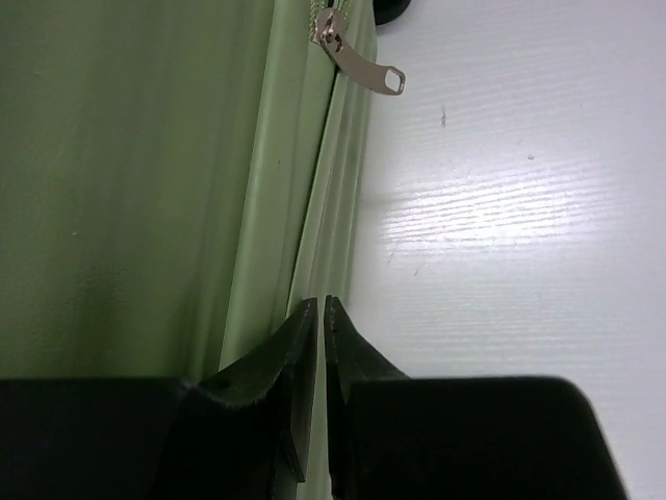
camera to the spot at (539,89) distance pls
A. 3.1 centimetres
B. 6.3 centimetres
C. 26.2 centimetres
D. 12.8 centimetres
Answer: C
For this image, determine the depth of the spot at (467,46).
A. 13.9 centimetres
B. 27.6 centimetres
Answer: B
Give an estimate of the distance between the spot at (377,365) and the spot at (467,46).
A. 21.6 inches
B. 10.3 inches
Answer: B
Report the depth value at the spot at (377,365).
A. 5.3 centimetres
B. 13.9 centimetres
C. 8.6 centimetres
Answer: C
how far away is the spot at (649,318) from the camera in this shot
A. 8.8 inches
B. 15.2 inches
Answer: A
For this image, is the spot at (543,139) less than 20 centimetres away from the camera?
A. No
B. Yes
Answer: A
